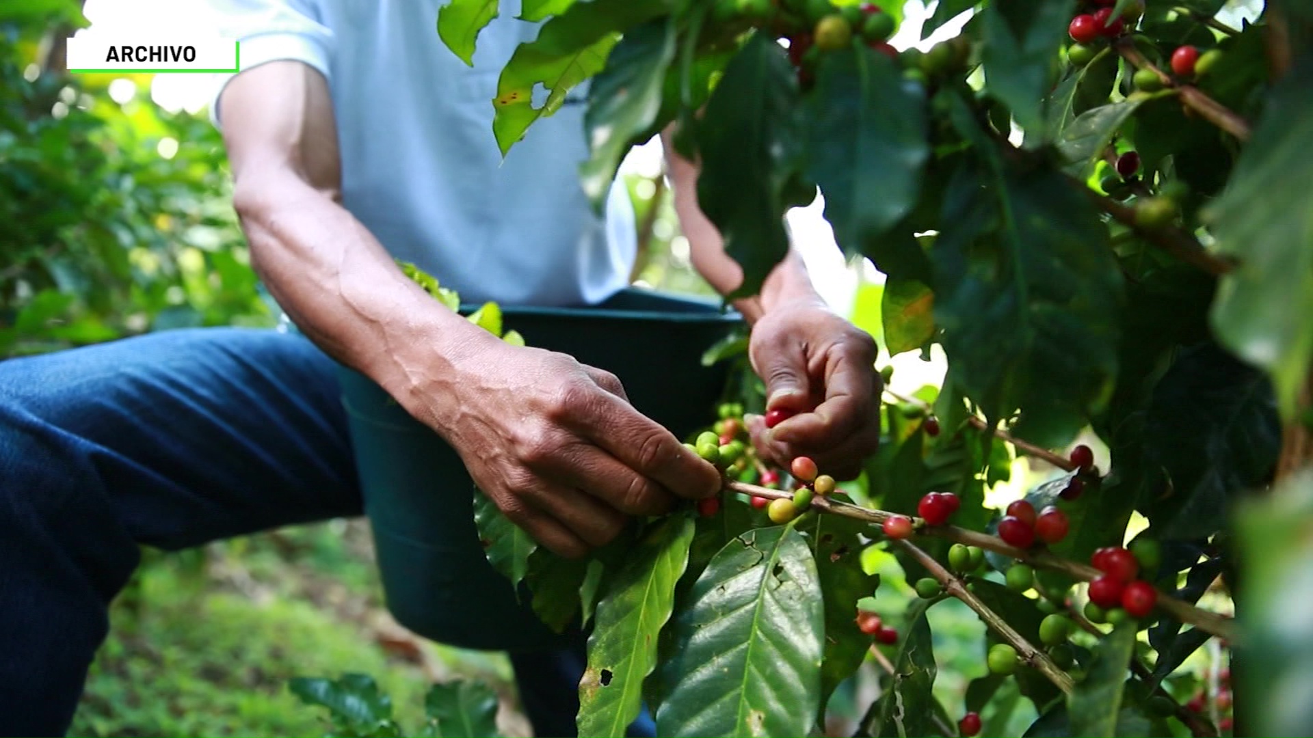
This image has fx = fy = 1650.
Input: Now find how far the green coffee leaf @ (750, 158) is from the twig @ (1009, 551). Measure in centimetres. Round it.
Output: Around 23 centimetres.
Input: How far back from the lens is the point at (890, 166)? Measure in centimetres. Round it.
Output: I'd estimate 70 centimetres.
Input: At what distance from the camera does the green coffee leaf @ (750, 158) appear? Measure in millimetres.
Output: 733 millimetres.
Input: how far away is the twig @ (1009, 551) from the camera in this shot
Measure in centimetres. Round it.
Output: Its depth is about 80 centimetres.
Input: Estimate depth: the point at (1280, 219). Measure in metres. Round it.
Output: Somewhere near 0.62 metres.
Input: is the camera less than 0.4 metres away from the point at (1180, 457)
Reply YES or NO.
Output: NO
